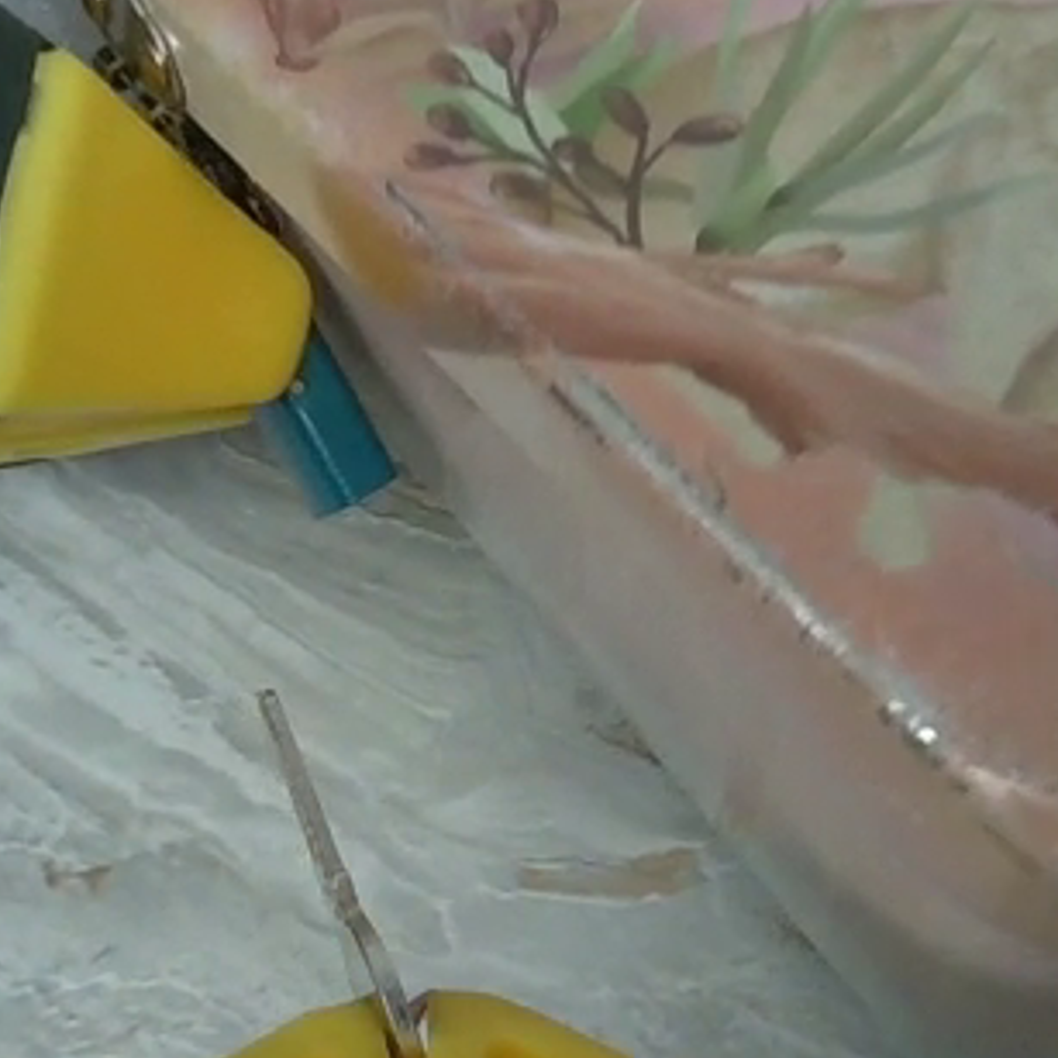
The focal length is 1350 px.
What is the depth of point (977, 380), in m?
0.086
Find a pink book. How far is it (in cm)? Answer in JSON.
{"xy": [939, 256], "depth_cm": 9.1}
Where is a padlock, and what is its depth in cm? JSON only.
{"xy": [329, 449], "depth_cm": 15.2}
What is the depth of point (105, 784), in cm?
20.8
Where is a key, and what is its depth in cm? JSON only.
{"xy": [329, 870], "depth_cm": 18.7}
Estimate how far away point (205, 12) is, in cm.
12.2
